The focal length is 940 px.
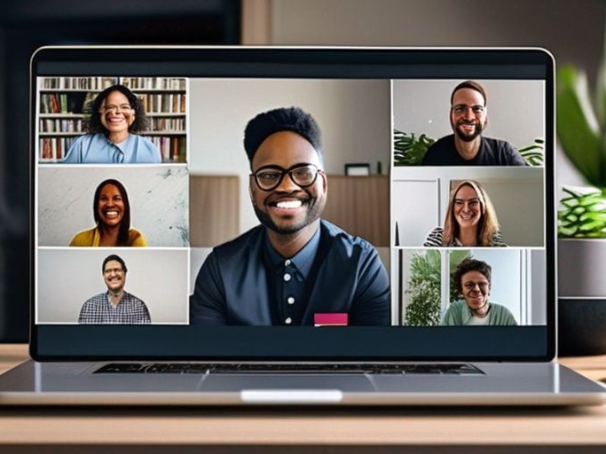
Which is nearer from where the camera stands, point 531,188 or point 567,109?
point 531,188

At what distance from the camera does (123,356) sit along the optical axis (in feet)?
2.53

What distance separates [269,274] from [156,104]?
0.56 feet

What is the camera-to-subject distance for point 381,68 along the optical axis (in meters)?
0.80

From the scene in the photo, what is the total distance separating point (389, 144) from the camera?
2.55ft

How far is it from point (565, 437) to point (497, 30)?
755 mm

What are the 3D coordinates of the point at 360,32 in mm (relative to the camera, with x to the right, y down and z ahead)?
(71, -240, 1168)

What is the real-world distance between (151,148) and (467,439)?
38 cm

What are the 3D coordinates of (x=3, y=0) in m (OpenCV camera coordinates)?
(-0.37, -0.28, 1.14)

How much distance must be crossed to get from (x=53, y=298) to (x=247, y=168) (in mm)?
193

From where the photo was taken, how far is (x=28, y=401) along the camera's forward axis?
57 centimetres

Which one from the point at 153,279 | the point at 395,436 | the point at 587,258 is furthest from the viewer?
the point at 587,258

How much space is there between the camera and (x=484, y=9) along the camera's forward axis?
3.89ft

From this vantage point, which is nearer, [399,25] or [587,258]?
[587,258]

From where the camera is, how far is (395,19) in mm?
1176

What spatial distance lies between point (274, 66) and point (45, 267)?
0.25m

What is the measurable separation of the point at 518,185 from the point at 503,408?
244 millimetres

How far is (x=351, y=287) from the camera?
0.78 metres

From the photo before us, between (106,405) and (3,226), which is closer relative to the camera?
(106,405)

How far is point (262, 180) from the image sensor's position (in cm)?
78

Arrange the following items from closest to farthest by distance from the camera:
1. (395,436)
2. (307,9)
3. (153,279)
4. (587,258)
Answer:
1. (395,436)
2. (153,279)
3. (587,258)
4. (307,9)

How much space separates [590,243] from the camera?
0.99 meters

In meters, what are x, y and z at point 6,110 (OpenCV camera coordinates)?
(-0.36, -0.14, 1.14)
